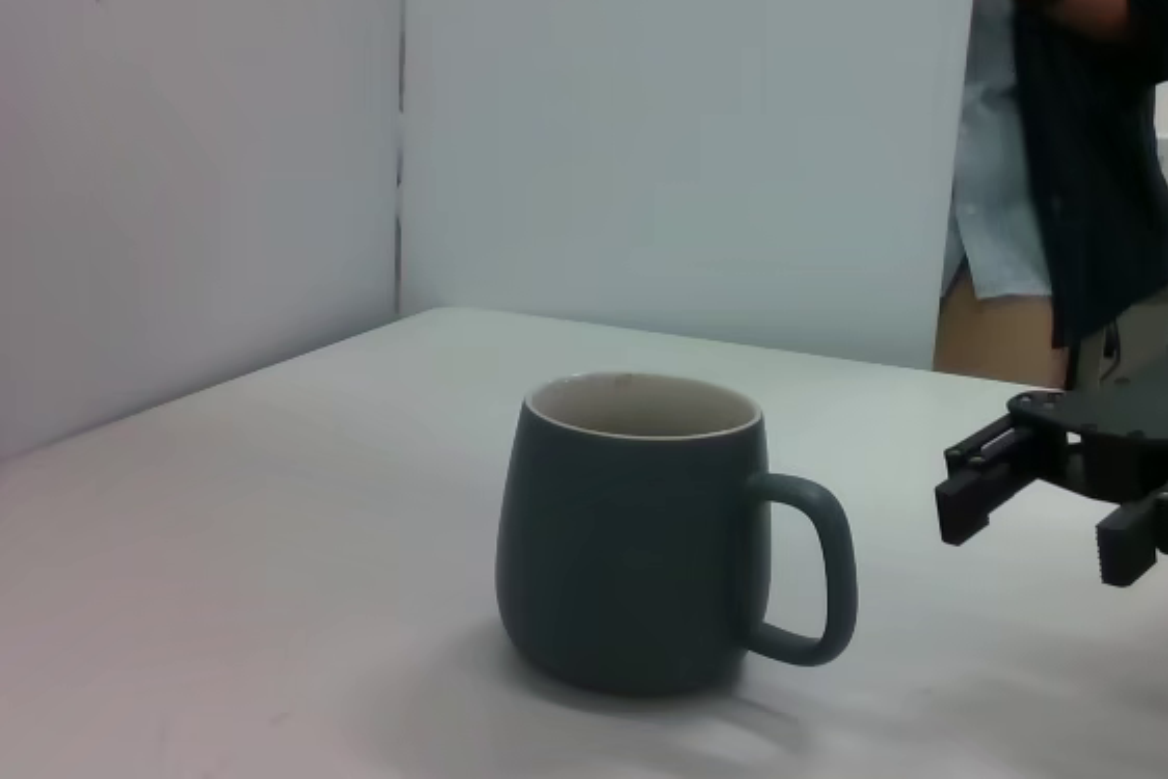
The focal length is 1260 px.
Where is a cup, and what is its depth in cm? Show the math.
Position in the image: (634, 528)
Opposite edges: (499, 534), (851, 534)
Apparent size = 851 - 499 = 352 px
Physical size ~ 11.7 cm
Depth = focal length * physical size / apparent size = 1260 * 11.7 / 352 = 41.9 cm
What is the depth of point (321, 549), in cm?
51.5
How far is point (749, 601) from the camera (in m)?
0.420
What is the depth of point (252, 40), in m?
0.772
